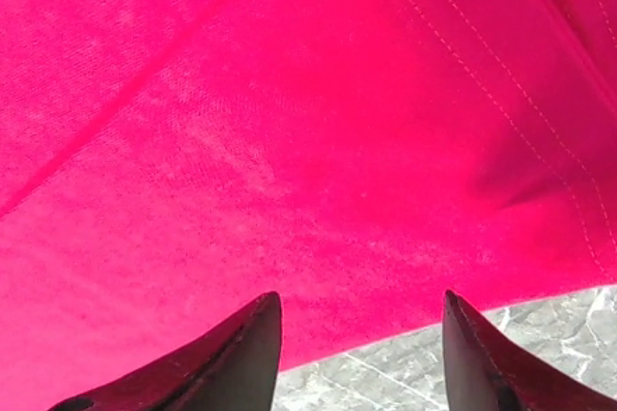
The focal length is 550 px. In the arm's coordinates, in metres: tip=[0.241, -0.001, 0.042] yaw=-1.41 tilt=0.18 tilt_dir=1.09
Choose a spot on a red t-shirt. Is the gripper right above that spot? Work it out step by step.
Red t-shirt: pixel (270, 115)
Where the gripper would land: (376, 231)
Offset right in the image: about -0.028 m
Offset up in the image: about 0.040 m
Image right, in the arm's axes = (cos(yaw), sin(yaw)) = (cos(-1.41), sin(-1.41)) = (0.160, -0.987)
Image up, in the arm's axes = (-sin(yaw), cos(yaw)) = (0.987, 0.160)
Move = offset right * image right + offset up * image up = -0.028 * (0.160, -0.987) + 0.040 * (0.987, 0.160) = (0.035, 0.034) m
Goal = tip + move = (0.241, -0.001) + (0.035, 0.034) = (0.276, 0.033) m
Distance to move = sqrt(0.035^2 + 0.034^2) = 0.049 m
Lined up (within 0.02 m)? 0.049 >= 0.02, so no
